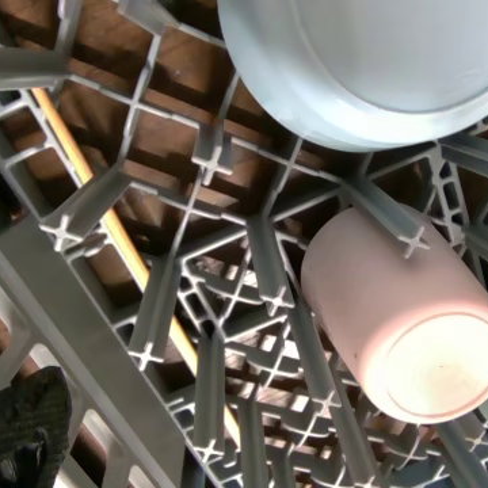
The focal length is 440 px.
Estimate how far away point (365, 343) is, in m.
0.156
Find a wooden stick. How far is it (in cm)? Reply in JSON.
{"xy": [134, 263], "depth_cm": 22.6}
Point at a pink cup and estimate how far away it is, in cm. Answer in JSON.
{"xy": [411, 319], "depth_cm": 14.9}
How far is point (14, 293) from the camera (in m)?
0.182
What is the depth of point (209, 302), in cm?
24.3
